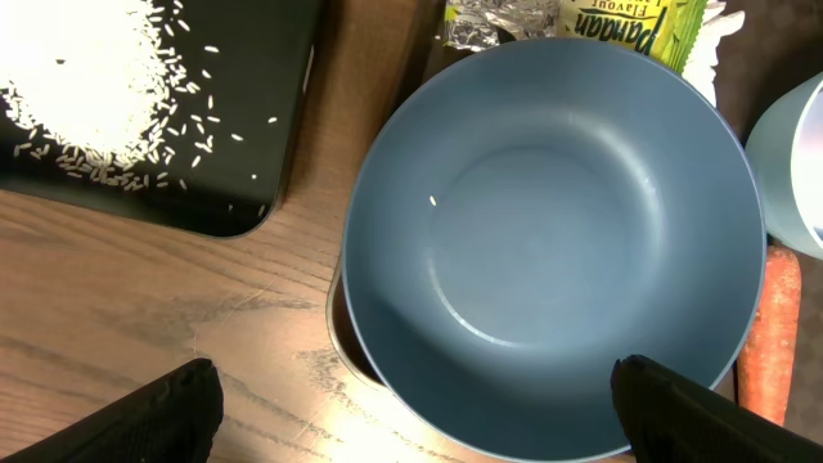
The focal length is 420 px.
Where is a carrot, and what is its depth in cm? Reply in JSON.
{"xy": [767, 354], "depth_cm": 23.1}
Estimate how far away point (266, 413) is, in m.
0.245
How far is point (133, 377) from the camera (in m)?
0.242
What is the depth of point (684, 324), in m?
0.221
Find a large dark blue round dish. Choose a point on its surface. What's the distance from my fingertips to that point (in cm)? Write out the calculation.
Where the fingertips would meet: at (410, 380), depth ≈ 9.5 cm
Large dark blue round dish: at (556, 239), depth ≈ 24.2 cm
Forward = object depth - fingertip depth = 24.2 - 9.5 = 14.7 cm
Right of the fingertips ≈ 8.3 cm
Down from the fingertips ≈ -2.9 cm
Straight-line distance = sqrt(forward^2 + right^2 + down^2) = sqrt(14.7^2 + 8.3^2 + (-2.9)^2) = 17.1 cm
